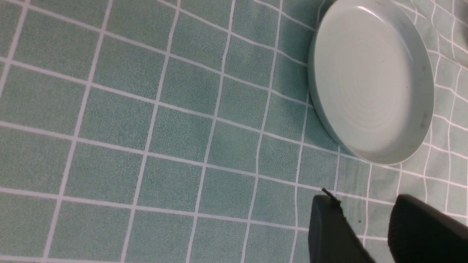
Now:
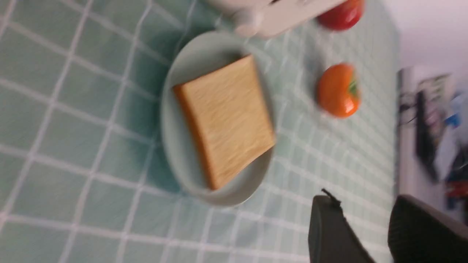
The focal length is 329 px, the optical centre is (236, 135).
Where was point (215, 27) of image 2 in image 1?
out of view
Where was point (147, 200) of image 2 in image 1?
[310, 155]
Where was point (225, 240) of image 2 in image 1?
[388, 198]
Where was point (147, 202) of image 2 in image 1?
[308, 158]
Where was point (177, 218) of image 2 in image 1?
[338, 173]
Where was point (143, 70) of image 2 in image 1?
[290, 37]
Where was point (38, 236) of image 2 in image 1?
[230, 183]
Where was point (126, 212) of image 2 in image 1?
[292, 165]
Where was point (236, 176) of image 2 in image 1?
[392, 133]
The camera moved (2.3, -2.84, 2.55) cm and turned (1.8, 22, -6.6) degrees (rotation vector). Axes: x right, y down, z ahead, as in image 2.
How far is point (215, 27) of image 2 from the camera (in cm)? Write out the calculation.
Match in image 1: out of view, so can't triangulate
Depth by eye ~ 38.8 cm
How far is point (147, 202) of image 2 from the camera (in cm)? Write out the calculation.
Match in image 1: (308, 158)
Lens distortion: small
Corrected for the turn = (308, 158) rotated by (-1.8, -22, 6.6) degrees = (177, 169)
Disparity in y = 169 - 202 = -33 px
Pixels from centre = 169 - 135 = 34 px
Depth = (focal length * move down - pixels from centre * move ahead) / disparity = (329 * (-2.84) - 34 * 2.55) / (-33) = (-934.36 - 86.7) / (-33) = -1021.06 / (-33) = 30.9 cm
